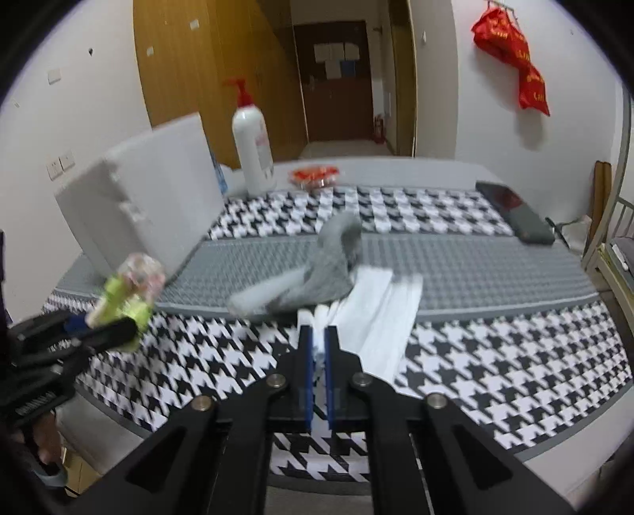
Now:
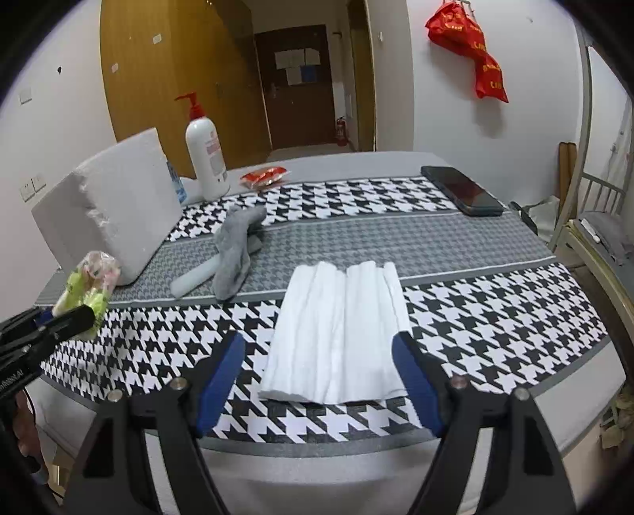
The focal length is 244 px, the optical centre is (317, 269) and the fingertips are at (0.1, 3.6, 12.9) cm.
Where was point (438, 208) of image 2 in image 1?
[495, 231]
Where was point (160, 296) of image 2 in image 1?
[201, 304]
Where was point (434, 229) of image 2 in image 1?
[495, 256]
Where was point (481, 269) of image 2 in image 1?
[537, 305]
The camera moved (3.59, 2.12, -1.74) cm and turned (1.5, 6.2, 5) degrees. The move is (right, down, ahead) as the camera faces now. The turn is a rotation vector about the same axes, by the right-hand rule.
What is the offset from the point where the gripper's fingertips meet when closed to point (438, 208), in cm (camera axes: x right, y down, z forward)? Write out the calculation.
Match in image 1: (495, 231)
Lens distortion: too large to triangulate
Depth ≈ 29.2 cm
Right of the camera ≈ 16.3 cm
Down from the camera ≈ -8.3 cm
From the fingertips = (right, down, depth) - fingertips = (16.3, -8.3, 29.2) - (0.1, 3.6, 12.9) = (16.2, -11.9, 16.3) cm
Would closing now pinch that exact spot? no
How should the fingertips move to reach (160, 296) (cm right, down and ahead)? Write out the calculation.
Match in image 1: (201, 304)
Lens distortion: large, but it mostly cancels out here
Without the rotation = (201, 304) rotated by (-1.5, -6.2, -5) degrees = (170, 325)
Disparity in y = 325 - 296 = 29 px
Pixels from centre = 325 - 269 = 56 px
Depth = (focal length × move down - pixels from centre × move ahead) / disparity = (244 × 2.12 - 56 × (-1.74)) / 29 = (517.28 - (-97.44)) / 29 = 614.72 / 29 = 21.2 cm
Right of the camera ≈ -16.2 cm
Down from the camera ≈ 2.8 cm
From the fingertips = (right, down, depth) - fingertips = (-16.2, 2.8, 21.2) - (0.1, 3.6, 12.9) = (-16.3, -0.8, 8.3) cm
Would closing now pinch that exact spot? no
